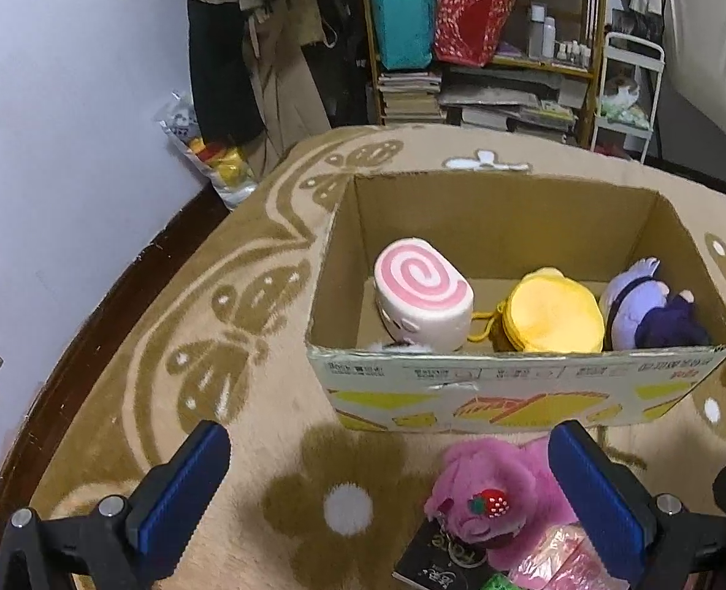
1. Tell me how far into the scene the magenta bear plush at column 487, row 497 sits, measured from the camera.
5.8 inches
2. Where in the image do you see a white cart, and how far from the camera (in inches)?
column 628, row 92, 32.5 inches
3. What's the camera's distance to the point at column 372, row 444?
9.5 inches
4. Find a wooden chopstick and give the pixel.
not in view
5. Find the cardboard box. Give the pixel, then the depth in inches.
column 517, row 400, 7.3 inches
